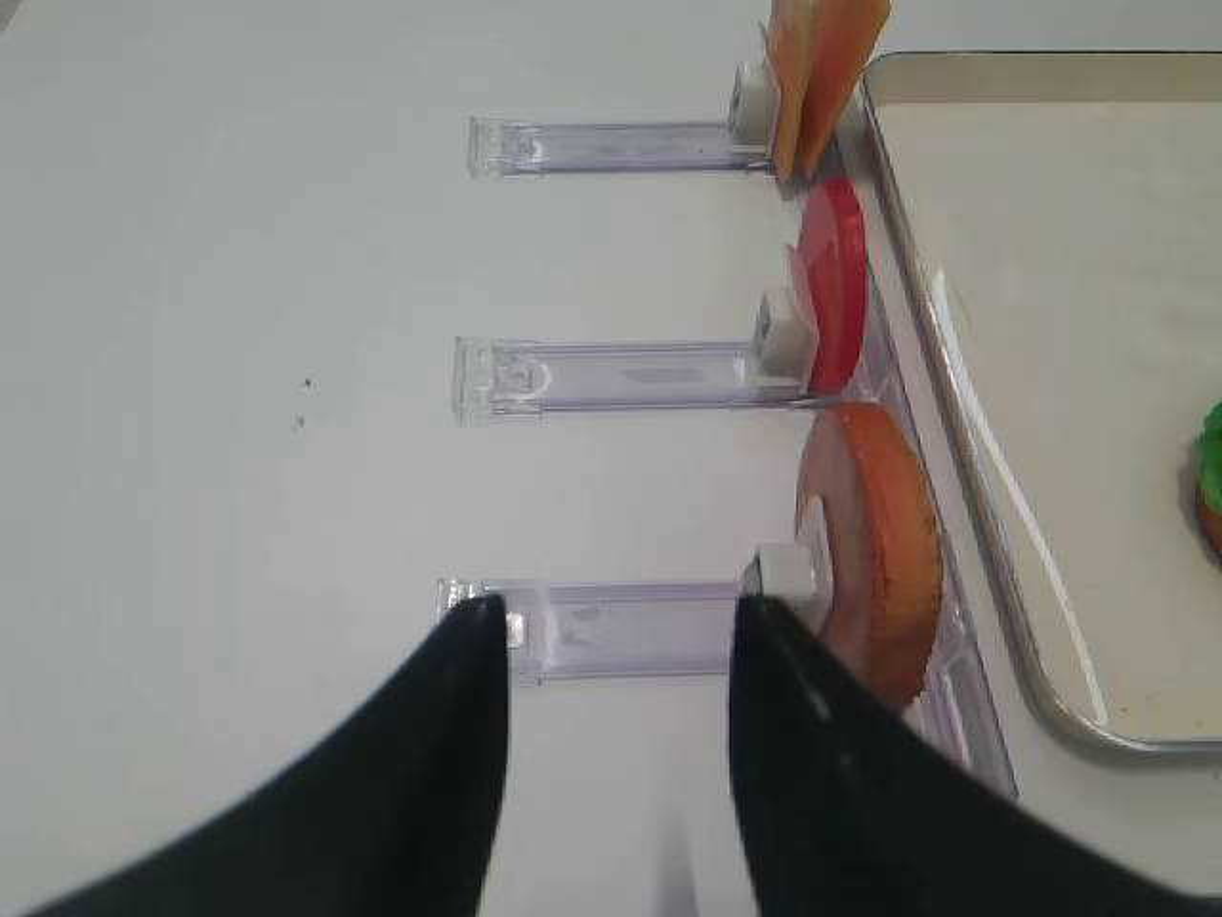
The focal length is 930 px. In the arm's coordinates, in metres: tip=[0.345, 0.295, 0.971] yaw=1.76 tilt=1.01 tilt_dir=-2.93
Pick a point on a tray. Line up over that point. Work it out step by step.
Tray: at (1051, 182)
Spot straight below the gripper: (630, 904)
Gap right in the picture ≈ 0.215 m
Gap up in the picture ≈ 0.320 m
Picture right, in the arm's axes = (cos(yaw), sin(yaw)) = (cos(1.76), sin(1.76)) = (-0.188, 0.982)
Picture up, in the arm's axes = (-sin(yaw), cos(yaw)) = (-0.982, -0.188)
Move = gap right * picture right + gap up * picture up = 0.215 * (-0.188, 0.982) + 0.320 * (-0.982, -0.188) = (-0.355, 0.151) m
Target = tip + move = (0.345, 0.295) + (-0.355, 0.151) = (-0.010, 0.446) m
Distance to move = sqrt((-0.355)^2 + 0.151^2) = 0.386 m
Lined up before the move (within 0.02 m)? 0.386 >= 0.02, so no
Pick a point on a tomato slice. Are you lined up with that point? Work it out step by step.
Tomato slice: at (833, 258)
Spot straight below the gripper: (630, 904)
Gap right in the picture ≈ 0.078 m
Gap up in the picture ≈ 0.198 m
Picture right, in the arm's axes = (cos(yaw), sin(yaw)) = (cos(1.76), sin(1.76)) = (-0.188, 0.982)
Picture up, in the arm's axes = (-sin(yaw), cos(yaw)) = (-0.982, -0.188)
Move = gap right * picture right + gap up * picture up = 0.078 * (-0.188, 0.982) + 0.198 * (-0.982, -0.188) = (-0.209, 0.039) m
Target = tip + move = (0.345, 0.295) + (-0.209, 0.039) = (0.136, 0.334) m
Distance to move = sqrt((-0.209)^2 + 0.039^2) = 0.213 m
Lined up (within 0.02 m)? 0.213 >= 0.02, so no
